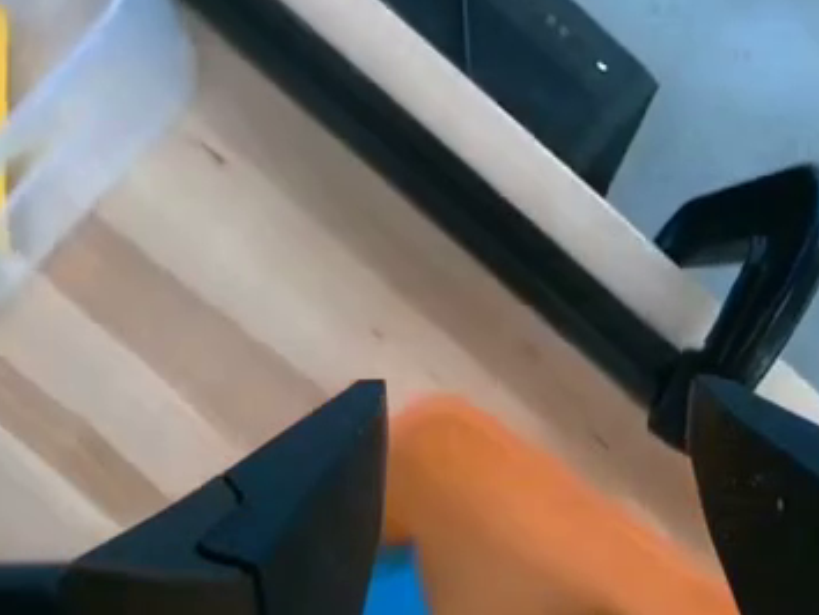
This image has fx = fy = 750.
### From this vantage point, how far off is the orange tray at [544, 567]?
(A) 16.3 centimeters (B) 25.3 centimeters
(B)

